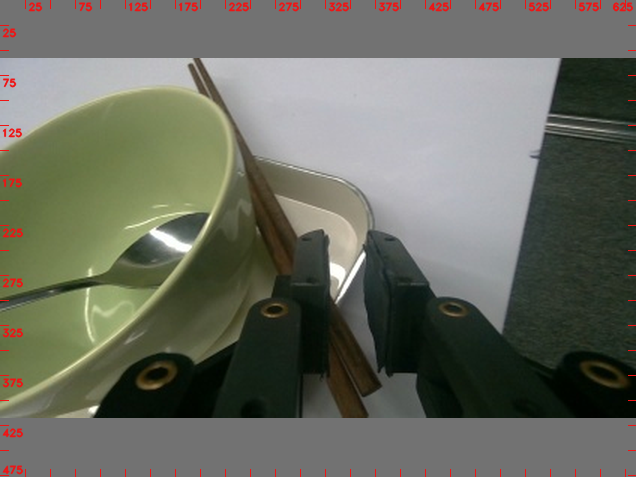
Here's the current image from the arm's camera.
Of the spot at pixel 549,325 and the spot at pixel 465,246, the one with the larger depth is the spot at pixel 549,325.
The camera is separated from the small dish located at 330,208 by 0.160 m.
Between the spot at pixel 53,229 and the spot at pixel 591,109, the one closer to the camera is the spot at pixel 53,229.
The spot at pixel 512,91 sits 0.179 m from the camera.
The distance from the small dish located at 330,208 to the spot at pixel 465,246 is 0.063 m.
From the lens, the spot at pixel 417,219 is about 0.150 m away.
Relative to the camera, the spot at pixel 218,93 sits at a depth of 0.239 m.
